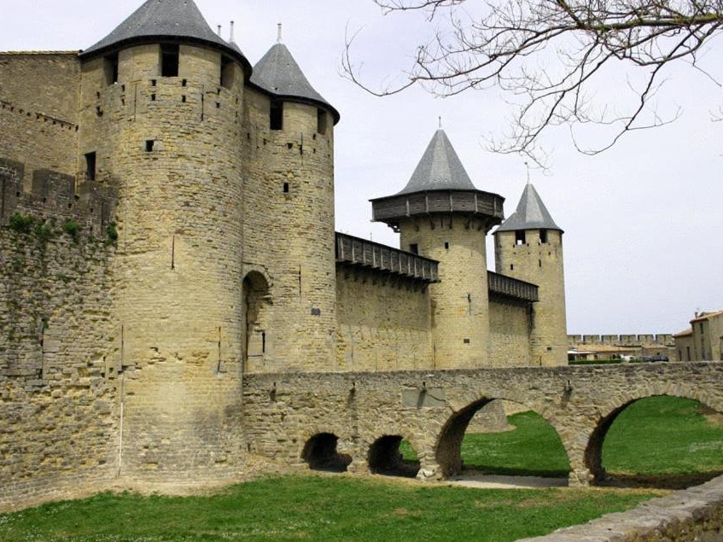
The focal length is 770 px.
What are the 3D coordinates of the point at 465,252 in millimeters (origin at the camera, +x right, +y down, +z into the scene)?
(4206, -759, 31221)

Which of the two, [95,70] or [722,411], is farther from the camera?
[95,70]

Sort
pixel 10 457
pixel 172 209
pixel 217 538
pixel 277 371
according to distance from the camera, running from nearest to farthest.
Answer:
1. pixel 217 538
2. pixel 10 457
3. pixel 172 209
4. pixel 277 371

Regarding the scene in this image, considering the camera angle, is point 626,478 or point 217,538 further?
point 626,478

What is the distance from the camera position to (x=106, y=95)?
18612mm

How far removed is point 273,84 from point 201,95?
449 centimetres

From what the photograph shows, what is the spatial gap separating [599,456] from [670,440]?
7068 millimetres

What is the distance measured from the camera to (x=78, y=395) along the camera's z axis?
16.6m

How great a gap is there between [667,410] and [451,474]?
15.2 metres

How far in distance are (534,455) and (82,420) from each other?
1248 centimetres

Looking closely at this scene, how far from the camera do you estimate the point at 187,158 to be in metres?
18.1

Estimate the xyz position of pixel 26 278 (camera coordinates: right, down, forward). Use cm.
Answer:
(-674, 15, 1566)

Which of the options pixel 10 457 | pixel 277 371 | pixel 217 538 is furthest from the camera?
pixel 277 371

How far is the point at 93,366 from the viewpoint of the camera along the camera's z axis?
16.9 m

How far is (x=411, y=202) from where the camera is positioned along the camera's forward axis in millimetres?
31467

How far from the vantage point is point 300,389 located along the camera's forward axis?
19472 mm

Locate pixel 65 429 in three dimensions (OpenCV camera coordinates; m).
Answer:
(-6.13, 3.29, 16.16)

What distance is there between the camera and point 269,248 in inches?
843

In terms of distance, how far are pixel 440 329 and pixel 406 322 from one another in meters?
2.45

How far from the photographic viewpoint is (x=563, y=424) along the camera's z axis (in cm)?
1678

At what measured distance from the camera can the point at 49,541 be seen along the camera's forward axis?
12019 millimetres

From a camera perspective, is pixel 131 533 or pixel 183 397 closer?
pixel 131 533

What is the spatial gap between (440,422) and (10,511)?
357 inches
